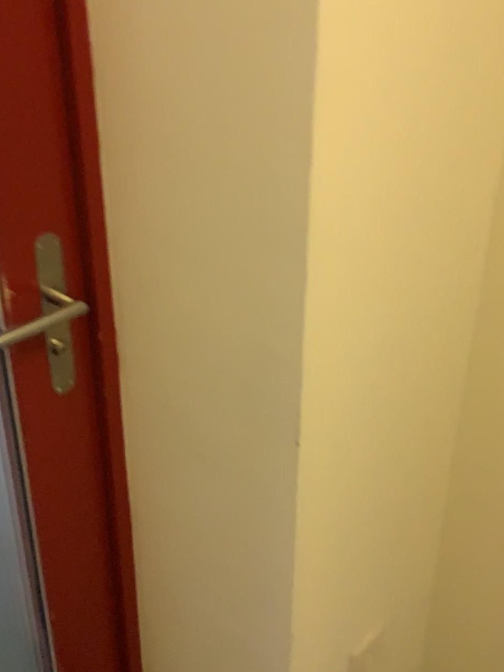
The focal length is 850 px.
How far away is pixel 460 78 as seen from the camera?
3.19ft

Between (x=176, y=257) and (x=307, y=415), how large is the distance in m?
0.24

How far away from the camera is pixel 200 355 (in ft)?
3.37

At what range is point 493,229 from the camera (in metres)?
1.14

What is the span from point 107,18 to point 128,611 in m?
0.96

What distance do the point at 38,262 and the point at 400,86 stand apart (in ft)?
1.56

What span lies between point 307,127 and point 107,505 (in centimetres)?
73

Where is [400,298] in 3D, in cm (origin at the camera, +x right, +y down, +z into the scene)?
(18, -5, 106)

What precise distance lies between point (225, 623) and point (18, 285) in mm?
583

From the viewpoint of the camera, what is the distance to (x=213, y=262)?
95 cm

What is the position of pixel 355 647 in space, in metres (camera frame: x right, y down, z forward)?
(0.16, 0.49, 1.38)

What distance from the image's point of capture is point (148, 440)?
1.19 m

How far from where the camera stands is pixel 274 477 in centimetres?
102

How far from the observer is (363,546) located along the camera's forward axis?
1249 mm

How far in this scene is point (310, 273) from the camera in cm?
88

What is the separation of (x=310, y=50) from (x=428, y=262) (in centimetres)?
40

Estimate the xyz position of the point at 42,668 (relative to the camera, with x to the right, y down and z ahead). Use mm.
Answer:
(-401, 635, 1633)

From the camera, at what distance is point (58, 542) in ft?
4.16
